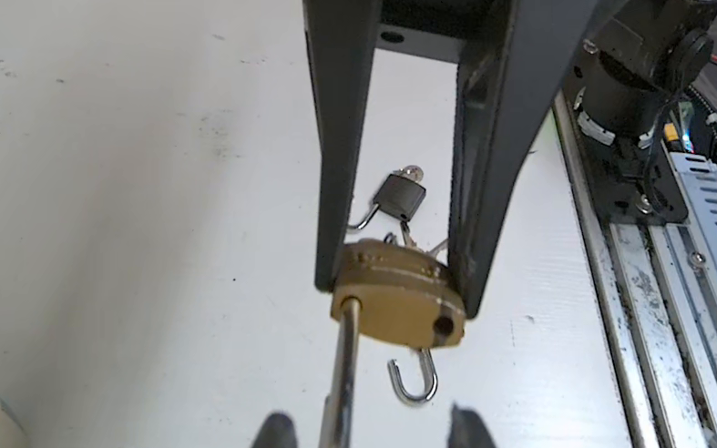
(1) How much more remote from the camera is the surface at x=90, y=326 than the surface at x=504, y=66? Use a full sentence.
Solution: The extra depth of the surface at x=90, y=326 over the surface at x=504, y=66 is 276 millimetres.
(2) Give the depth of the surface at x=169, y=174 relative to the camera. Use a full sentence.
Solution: Along the camera's viewing axis, the surface at x=169, y=174 is 479 millimetres out.
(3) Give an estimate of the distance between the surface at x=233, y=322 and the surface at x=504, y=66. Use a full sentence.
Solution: Taking depth into account, the surface at x=233, y=322 and the surface at x=504, y=66 are 316 millimetres apart.
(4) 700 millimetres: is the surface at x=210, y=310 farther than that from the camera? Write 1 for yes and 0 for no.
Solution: 0
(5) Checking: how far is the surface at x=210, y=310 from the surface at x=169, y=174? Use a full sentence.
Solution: The distance from the surface at x=210, y=310 to the surface at x=169, y=174 is 117 millimetres.
